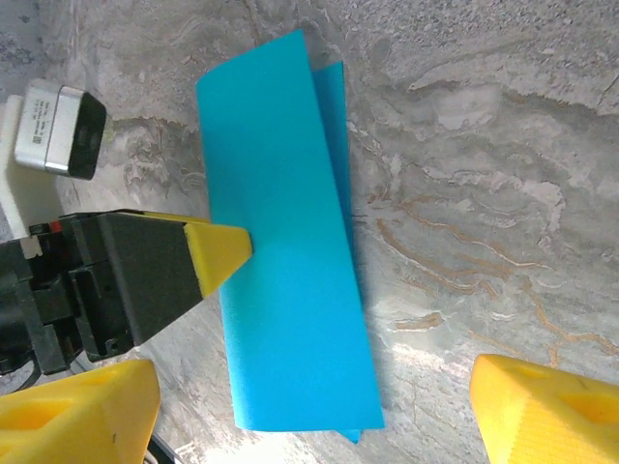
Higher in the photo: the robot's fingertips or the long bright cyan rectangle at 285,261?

The long bright cyan rectangle at 285,261.

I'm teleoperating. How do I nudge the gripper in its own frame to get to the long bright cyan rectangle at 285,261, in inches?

0.5 left, 1.1 down, 4.2 forward

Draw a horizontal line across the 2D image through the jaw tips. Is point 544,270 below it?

Nope.

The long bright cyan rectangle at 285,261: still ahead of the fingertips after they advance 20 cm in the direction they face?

Nope.

